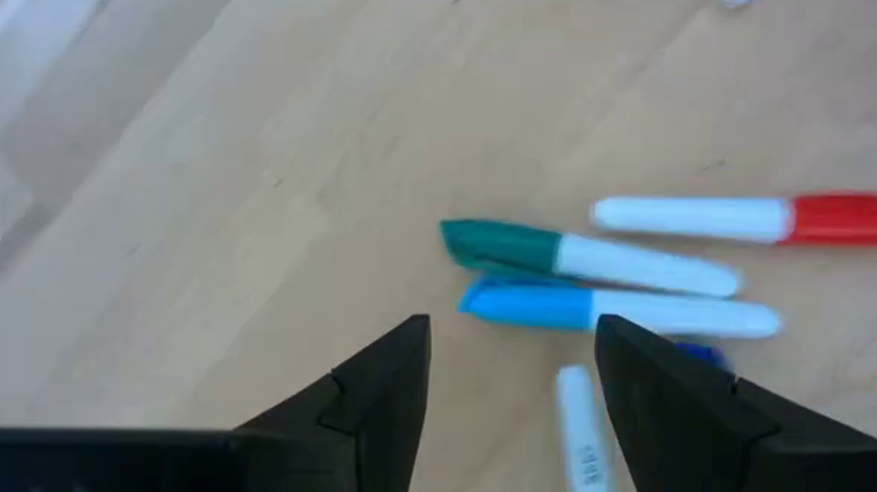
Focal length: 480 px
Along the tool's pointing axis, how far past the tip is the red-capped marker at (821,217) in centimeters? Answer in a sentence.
Counting only the direction the gripper points, the red-capped marker at (821,217) is ahead of the jaw tips by 2.8 centimetres.
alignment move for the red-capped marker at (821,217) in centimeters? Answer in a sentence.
Lining the jaws up with the red-capped marker at (821,217) requires a translation of 8.9 centimetres to the right and 2.0 centimetres up.
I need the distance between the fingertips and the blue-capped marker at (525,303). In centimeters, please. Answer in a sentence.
The Euclidean distance from the gripper fingertips to the blue-capped marker at (525,303) is 3.5 centimetres.
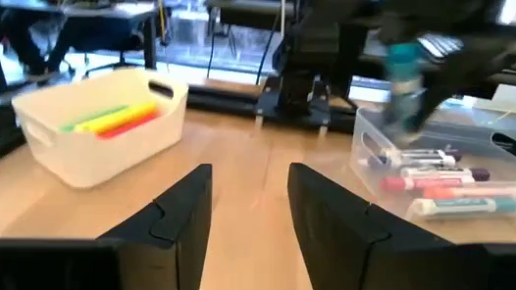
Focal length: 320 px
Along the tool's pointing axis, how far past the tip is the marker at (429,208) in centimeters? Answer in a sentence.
Counting only the direction the gripper points, the marker at (429,208) is ahead of the jaw tips by 20.3 centimetres.
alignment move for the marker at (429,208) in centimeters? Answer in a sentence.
Lining the jaws up with the marker at (429,208) requires a translation of 21.9 centimetres to the right and 15.4 centimetres down.
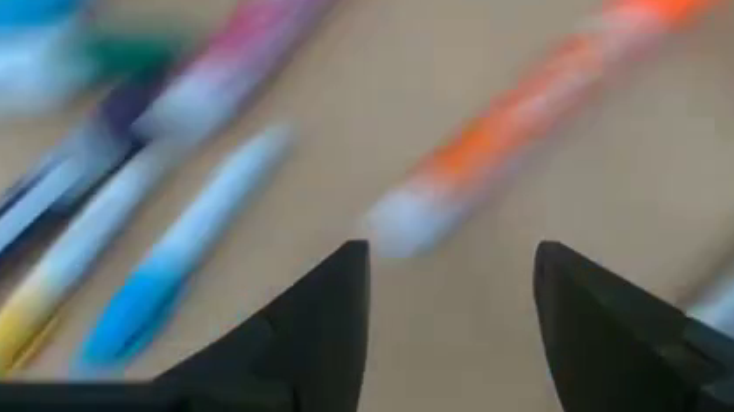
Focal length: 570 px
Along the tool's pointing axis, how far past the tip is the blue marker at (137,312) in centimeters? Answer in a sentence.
Counting only the direction the gripper points, the blue marker at (137,312) is ahead of the jaw tips by 5.0 centimetres.
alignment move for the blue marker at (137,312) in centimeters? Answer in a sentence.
Lining the jaws up with the blue marker at (137,312) requires a translation of 9.0 centimetres to the left and 4.2 centimetres down.
